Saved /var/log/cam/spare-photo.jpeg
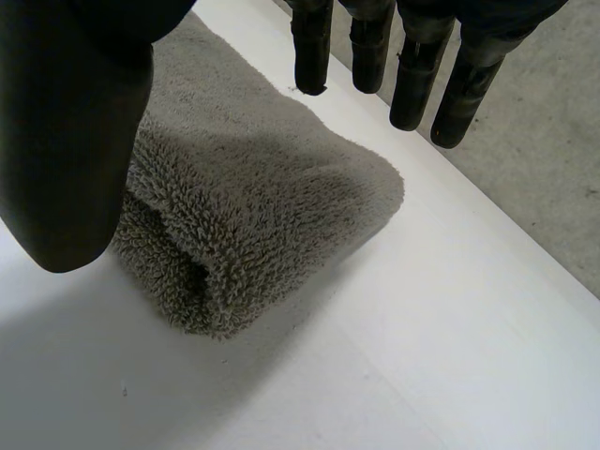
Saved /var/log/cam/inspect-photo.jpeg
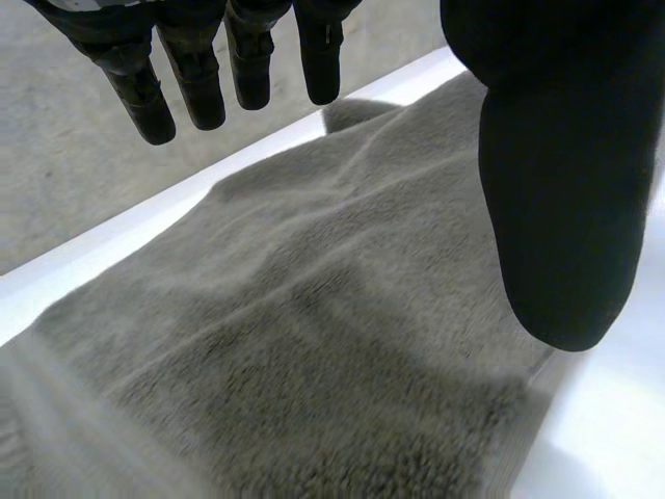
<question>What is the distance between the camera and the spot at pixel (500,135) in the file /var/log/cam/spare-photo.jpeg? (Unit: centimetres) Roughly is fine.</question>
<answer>Estimated at 60 cm.</answer>
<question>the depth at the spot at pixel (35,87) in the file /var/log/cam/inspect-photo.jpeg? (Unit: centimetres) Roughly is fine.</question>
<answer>Around 58 cm.</answer>
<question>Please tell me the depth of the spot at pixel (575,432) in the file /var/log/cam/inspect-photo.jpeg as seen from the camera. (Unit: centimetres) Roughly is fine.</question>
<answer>That's 23 cm.</answer>
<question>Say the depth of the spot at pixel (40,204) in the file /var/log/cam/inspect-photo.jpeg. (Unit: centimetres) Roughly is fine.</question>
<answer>62 cm, roughly.</answer>
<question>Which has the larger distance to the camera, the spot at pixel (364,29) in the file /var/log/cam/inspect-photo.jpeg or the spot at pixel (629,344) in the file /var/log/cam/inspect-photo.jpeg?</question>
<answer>Probably the spot at pixel (364,29) in the file /var/log/cam/inspect-photo.jpeg.</answer>
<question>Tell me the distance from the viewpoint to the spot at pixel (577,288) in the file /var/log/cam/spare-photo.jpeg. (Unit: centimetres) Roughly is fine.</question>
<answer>I'd say 56 cm.</answer>
